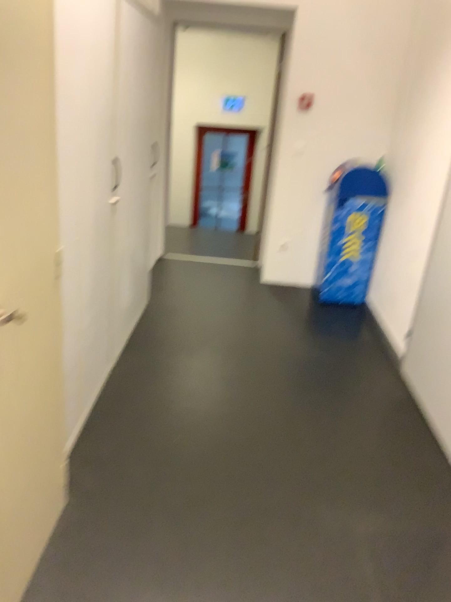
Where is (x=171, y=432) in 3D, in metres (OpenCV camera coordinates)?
(-0.25, 0.64, 2.35)

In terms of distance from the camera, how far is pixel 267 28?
4094mm

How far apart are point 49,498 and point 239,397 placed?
1196 millimetres

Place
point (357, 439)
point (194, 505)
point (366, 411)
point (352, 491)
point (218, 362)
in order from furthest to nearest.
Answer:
point (218, 362) > point (366, 411) > point (357, 439) > point (352, 491) > point (194, 505)

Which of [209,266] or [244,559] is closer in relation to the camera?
[244,559]

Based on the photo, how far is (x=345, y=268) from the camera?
13.0 ft

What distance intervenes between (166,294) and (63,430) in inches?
88.7

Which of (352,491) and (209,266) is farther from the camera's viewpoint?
(209,266)

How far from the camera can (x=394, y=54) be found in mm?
3781

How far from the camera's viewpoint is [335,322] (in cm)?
375

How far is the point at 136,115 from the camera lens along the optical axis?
2900 millimetres

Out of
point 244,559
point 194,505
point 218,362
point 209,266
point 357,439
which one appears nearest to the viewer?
point 244,559

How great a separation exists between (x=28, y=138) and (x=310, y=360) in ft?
7.64

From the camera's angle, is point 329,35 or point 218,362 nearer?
point 218,362

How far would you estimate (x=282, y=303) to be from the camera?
4.04 metres

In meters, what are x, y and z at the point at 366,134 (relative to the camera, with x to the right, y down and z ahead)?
(1.12, -1.27, 3.99)

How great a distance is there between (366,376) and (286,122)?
217 centimetres

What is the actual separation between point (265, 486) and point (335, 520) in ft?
0.99

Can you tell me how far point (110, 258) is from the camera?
2.54 metres

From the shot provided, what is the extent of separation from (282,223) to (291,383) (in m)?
1.78

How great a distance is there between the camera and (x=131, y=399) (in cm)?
257

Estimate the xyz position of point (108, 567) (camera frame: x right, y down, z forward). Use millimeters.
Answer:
(-379, 884, 1641)

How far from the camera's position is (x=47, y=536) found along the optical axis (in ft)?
5.59
